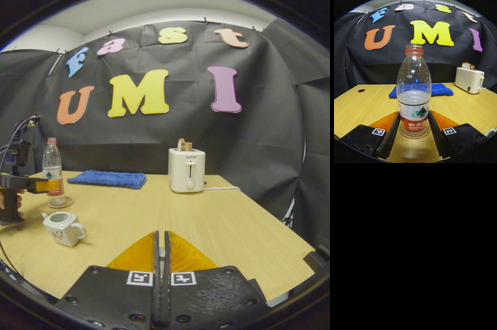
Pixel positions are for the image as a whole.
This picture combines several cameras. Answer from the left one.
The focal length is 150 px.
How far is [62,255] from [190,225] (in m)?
0.285

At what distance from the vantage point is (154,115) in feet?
2.385

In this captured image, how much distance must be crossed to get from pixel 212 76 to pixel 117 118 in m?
0.578

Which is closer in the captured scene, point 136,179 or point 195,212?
point 195,212

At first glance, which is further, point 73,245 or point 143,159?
point 143,159

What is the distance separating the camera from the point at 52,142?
32.7 cm

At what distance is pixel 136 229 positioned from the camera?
290 mm

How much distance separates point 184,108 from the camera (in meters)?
0.677

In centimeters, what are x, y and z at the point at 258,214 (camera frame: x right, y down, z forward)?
(26.1, 15.4, 32.3)

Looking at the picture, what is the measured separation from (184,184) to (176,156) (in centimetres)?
12.0

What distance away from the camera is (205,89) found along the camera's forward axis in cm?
61.9

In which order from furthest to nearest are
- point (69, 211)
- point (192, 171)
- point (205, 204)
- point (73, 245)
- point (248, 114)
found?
point (248, 114), point (192, 171), point (205, 204), point (69, 211), point (73, 245)

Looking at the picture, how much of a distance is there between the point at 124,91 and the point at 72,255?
2.876 feet

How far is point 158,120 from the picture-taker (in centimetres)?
72.4

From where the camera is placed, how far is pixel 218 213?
358 mm

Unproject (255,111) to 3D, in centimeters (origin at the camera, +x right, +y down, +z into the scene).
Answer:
(44.7, -30.4, 58.1)

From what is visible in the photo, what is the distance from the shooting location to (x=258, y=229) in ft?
0.837

